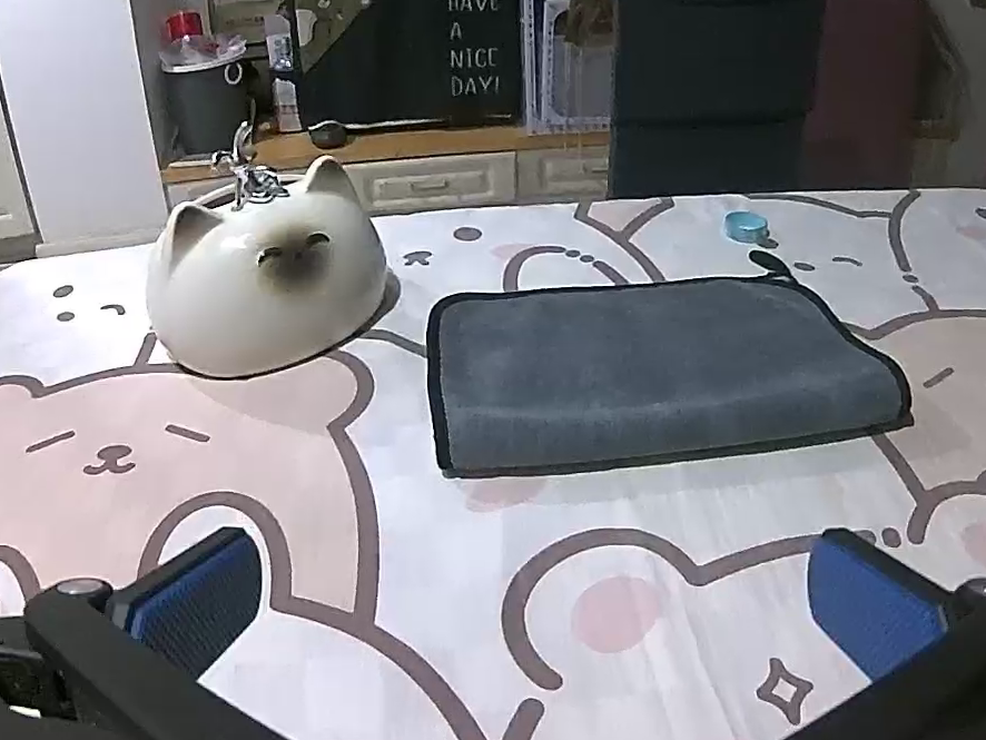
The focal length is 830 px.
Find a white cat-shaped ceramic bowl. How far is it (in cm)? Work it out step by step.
Pixel: (270, 283)
Endpoints: (239, 204), (293, 363)
Apparent size = sqrt((293 - 239)^2 + (363 - 204)^2) = 168 px
Real size ≈ 11.5 cm
Depth = focal length * real size / apparent size = 830 * 11.5 / 168 = 56.8 cm
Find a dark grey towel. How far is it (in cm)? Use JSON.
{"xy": [666, 372], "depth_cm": 53.6}
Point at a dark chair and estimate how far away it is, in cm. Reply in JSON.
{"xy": [716, 82], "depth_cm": 133.2}
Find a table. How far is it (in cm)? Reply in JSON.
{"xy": [115, 466], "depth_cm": 47.5}
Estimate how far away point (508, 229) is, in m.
0.724
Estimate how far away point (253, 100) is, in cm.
221.8
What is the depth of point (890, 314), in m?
0.615
